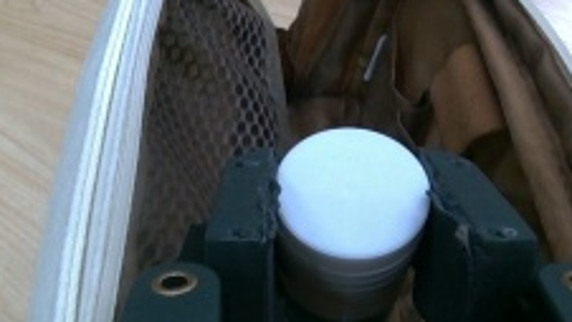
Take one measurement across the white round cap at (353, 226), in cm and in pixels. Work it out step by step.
Physical size ≈ 3.5 cm
Endpoints: (353, 128), (353, 320)
Size in pixels = 320 - 128 = 192 px
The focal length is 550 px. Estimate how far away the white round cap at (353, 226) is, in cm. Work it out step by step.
Distance from the camera = focal length × physical size / size in pixels = 550 × 3.5 / 192 = 10.0 cm
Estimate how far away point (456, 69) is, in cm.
13.3
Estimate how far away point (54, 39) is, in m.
0.265
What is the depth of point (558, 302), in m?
0.066
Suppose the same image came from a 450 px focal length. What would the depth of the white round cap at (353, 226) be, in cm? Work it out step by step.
Distance from the camera = focal length × physical size / size in pixels = 450 × 3.5 / 192 = 8.2 cm
